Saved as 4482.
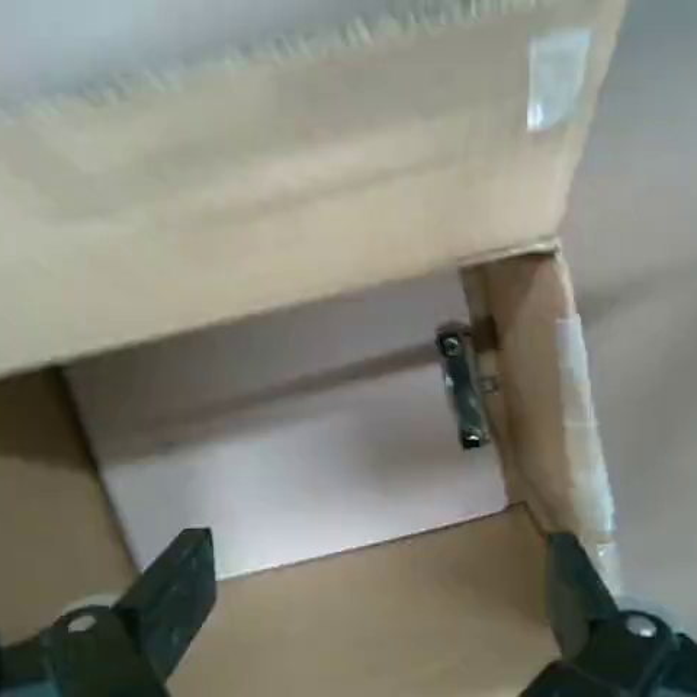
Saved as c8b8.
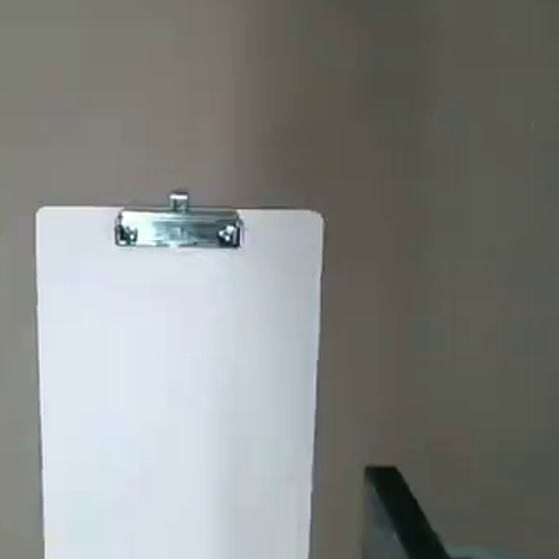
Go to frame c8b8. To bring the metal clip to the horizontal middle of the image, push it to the right.
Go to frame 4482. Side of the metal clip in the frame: right.
